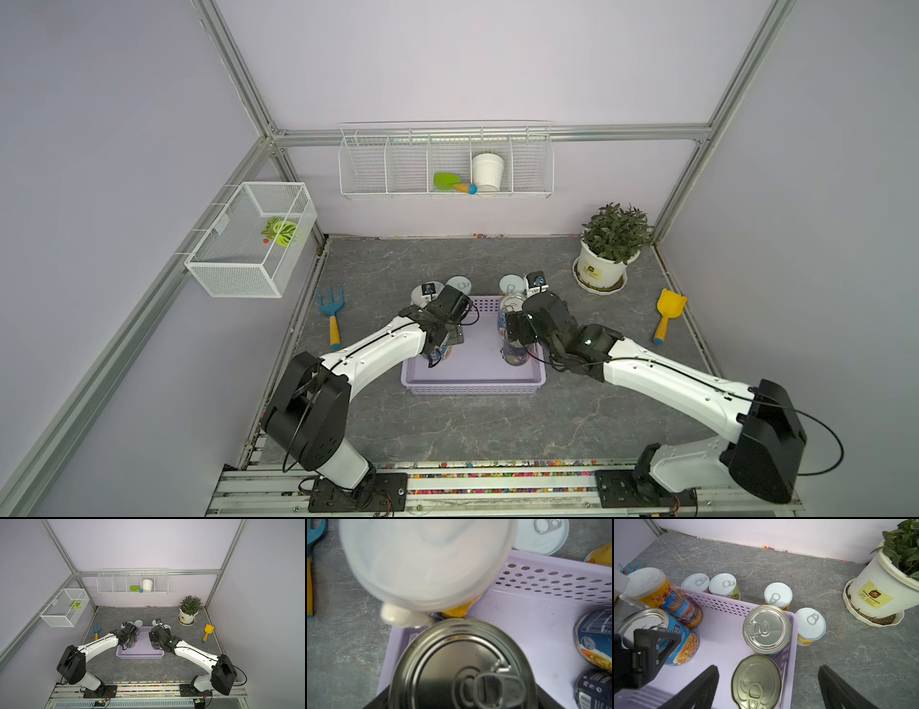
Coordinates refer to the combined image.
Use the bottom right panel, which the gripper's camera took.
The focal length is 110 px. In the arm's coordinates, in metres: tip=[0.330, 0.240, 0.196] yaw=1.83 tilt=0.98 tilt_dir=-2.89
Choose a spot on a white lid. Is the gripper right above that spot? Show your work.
White lid: at (646, 581)
Spot straight below the gripper: (767, 673)
Offset right in the picture ≈ -0.215 m
Offset up in the picture ≈ 0.130 m
Picture right, in the arm's axes = (cos(yaw), sin(yaw)) = (cos(1.83), sin(1.83)) = (-0.256, 0.967)
Picture up, in the arm's axes = (-sin(yaw), cos(yaw)) = (-0.967, -0.256)
Move = offset right * picture right + offset up * picture up = -0.215 * (-0.256, 0.967) + 0.130 * (-0.967, -0.256) = (-0.071, -0.241) m
New position = tip + move = (0.330, 0.240) + (-0.071, -0.241) = (0.259, -0.001) m
Length of the move = sqrt((-0.071)^2 + (-0.241)^2) = 0.251 m
Lined up (within 0.02 m)? 0.251 >= 0.02, so no
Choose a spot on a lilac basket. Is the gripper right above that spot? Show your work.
Lilac basket: at (721, 602)
Spot straight below the gripper: (767, 673)
Offset right in the picture ≈ -0.117 m
Offset up in the picture ≈ 0.147 m
Picture right, in the arm's axes = (cos(yaw), sin(yaw)) = (cos(1.83), sin(1.83)) = (-0.256, 0.967)
Picture up, in the arm's axes = (-sin(yaw), cos(yaw)) = (-0.967, -0.256)
Move = offset right * picture right + offset up * picture up = -0.117 * (-0.256, 0.967) + 0.147 * (-0.967, -0.256) = (-0.112, -0.151) m
New position = tip + move = (0.330, 0.240) + (-0.112, -0.151) = (0.218, 0.089) m
Length of the move = sqrt((-0.112)^2 + (-0.151)^2) = 0.188 m
Lined up (within 0.02 m)? 0.188 >= 0.02, so no
